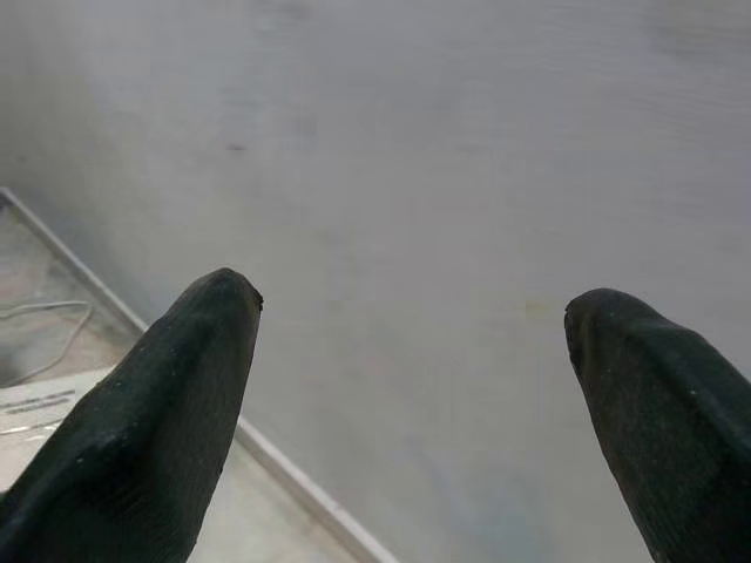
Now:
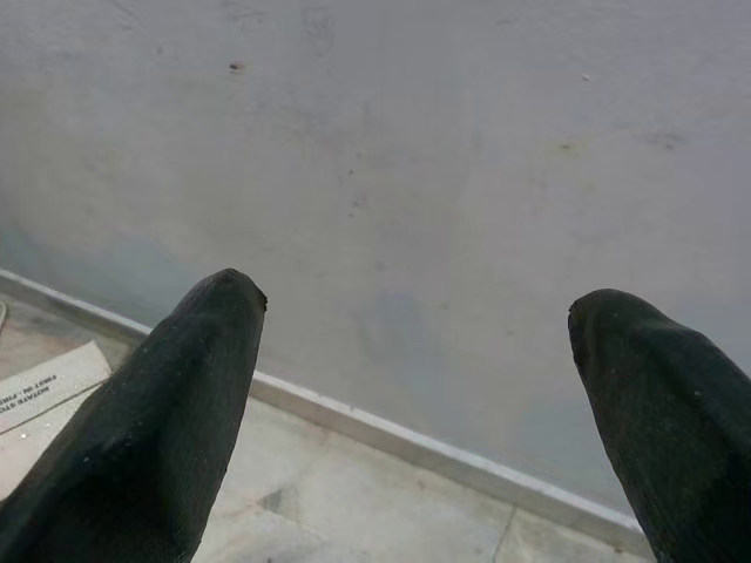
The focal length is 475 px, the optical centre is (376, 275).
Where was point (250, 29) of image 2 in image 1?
[246, 116]
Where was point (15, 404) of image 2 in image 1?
[36, 407]
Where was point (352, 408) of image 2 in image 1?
[338, 508]
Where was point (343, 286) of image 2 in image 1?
[326, 384]
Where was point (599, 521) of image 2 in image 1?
out of view
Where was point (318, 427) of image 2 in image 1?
[307, 514]
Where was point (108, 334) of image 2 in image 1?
hidden
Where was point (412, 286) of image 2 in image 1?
[388, 408]
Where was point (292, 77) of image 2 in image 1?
[280, 168]
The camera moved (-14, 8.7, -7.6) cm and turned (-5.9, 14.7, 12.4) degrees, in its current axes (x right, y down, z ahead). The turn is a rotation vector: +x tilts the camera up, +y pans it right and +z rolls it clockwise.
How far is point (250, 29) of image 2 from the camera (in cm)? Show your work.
Same point in image 1: (246, 116)
Lens distortion: small
With the camera's turn undone = (246, 116) rotated by (5.9, -14.7, -12.4) degrees = (49, 87)
Disparity in x = 49 − 250 = -201 px
Pixels from centre = 49 − 376 = -327 px
Depth = (focal length × move right − pixels from centre × move ahead) / disparity = (475 × (-14) − (-327) × (-7.6)) / (-201) = (-6650 − 2485.2) / (-201) = -9135.2 / (-201) = 45.4 cm
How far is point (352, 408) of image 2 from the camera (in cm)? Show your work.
Same point in image 1: (338, 508)
Lens distortion: small
With the camera's turn undone = (338, 508) rotated by (5.9, -14.7, -12.4) degrees = (263, 474)
Disparity in x = 263 − 352 = -89 px
Pixels from centre = 263 − 376 = -113 px
Depth = (focal length × move right − pixels from centre × move ahead) / disparity = (475 × (-14) − (-113) × (-7.6)) / (-89) = (-6650 − 858.8) / (-89) = -7508.8 / (-89) = 84.4 cm
